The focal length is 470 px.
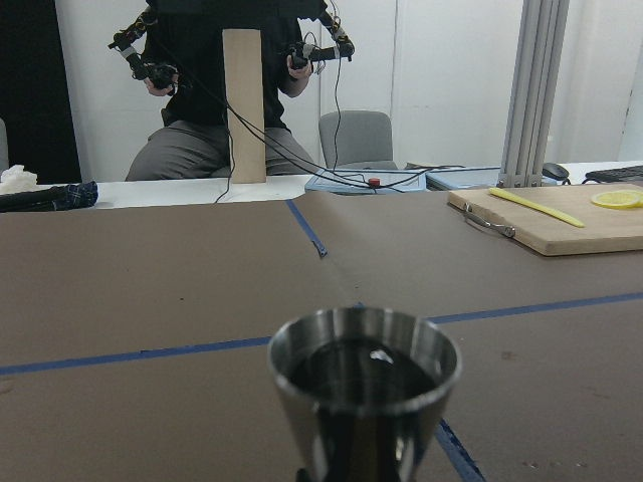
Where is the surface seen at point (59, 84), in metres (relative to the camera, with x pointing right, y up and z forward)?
(-1.197, 0.726, 2.125)

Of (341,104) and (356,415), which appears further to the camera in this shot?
(341,104)

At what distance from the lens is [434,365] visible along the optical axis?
7.02 inches

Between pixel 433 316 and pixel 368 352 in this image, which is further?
pixel 433 316

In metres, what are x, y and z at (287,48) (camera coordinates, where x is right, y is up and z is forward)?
(-0.112, 0.641, 1.536)

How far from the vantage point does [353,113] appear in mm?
2218

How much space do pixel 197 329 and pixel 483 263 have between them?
0.29m

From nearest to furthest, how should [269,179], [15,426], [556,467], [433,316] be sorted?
[556,467] → [15,426] → [433,316] → [269,179]

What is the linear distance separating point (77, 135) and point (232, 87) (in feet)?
4.71

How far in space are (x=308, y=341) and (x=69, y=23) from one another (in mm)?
2482

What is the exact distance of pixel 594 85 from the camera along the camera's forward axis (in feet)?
8.10

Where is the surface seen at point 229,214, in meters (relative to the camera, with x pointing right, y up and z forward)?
(-0.129, 0.041, 0.650)

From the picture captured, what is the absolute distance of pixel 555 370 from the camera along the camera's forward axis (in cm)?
30.9

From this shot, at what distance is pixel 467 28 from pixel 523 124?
223.9 centimetres

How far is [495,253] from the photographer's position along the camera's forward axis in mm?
510

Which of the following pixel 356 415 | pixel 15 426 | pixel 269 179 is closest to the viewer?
pixel 356 415

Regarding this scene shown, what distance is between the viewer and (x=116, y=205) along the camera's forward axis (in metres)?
1.08

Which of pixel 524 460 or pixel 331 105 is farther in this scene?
pixel 331 105

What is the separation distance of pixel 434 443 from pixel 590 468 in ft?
0.25

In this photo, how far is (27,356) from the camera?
32.1 cm

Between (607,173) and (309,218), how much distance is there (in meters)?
1.15

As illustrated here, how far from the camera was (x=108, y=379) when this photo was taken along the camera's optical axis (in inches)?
11.76

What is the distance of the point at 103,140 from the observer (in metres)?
2.32
